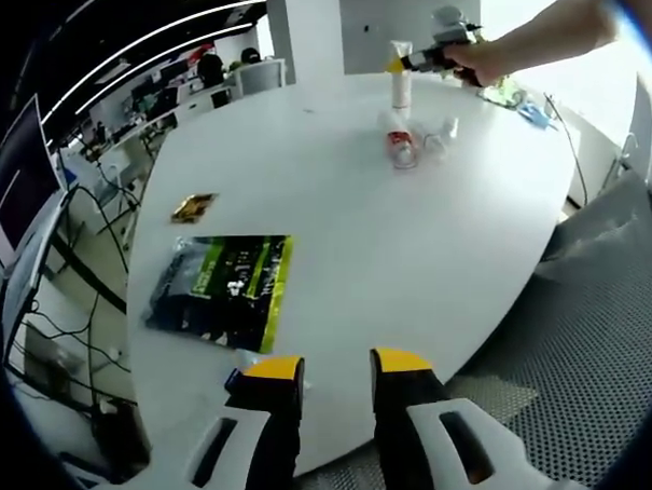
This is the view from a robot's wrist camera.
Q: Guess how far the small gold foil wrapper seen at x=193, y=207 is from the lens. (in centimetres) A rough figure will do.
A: 29 centimetres
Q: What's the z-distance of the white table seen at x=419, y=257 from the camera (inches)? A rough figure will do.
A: 8 inches
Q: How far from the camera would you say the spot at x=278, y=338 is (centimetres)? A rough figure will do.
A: 16 centimetres
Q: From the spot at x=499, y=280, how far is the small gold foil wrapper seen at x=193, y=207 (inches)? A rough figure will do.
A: 15 inches
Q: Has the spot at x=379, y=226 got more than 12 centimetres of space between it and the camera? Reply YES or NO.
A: YES
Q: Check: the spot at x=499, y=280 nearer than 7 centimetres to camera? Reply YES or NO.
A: NO
